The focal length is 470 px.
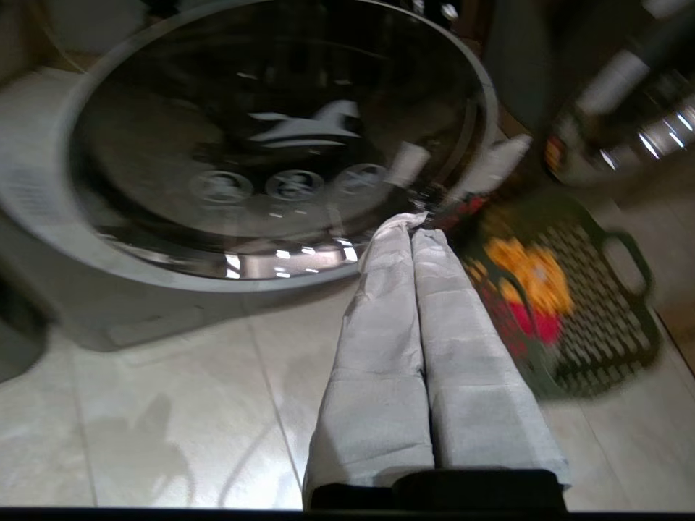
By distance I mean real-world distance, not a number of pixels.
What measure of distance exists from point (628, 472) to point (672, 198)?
850 millimetres

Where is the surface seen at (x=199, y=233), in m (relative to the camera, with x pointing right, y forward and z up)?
(-0.196, 0.635, 0.037)

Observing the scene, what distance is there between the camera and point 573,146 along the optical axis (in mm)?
771

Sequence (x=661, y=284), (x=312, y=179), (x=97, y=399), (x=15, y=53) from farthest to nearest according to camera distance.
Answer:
1. (x=661, y=284)
2. (x=97, y=399)
3. (x=312, y=179)
4. (x=15, y=53)

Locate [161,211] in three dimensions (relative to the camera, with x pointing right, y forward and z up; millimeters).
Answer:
(-221, 568, 58)

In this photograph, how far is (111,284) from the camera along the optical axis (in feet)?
2.208

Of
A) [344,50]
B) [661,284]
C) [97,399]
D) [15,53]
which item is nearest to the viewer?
[15,53]

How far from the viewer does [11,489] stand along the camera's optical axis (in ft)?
2.707

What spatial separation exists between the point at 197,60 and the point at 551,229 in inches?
33.31

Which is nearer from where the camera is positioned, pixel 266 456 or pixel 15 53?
pixel 15 53

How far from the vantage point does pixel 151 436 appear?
0.899m

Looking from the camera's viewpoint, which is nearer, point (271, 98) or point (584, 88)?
point (271, 98)

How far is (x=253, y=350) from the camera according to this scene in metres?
1.011

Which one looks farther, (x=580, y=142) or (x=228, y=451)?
(x=228, y=451)

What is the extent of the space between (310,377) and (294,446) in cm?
14.4

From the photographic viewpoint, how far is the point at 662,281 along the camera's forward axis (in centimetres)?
132.3

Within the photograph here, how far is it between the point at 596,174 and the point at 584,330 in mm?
338

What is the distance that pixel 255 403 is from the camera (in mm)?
963

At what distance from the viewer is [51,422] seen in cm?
88.0

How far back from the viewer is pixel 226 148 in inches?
19.98

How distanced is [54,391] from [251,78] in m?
0.778

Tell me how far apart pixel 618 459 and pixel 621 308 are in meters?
0.436

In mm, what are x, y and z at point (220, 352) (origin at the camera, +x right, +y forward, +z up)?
(-265, 996, -192)
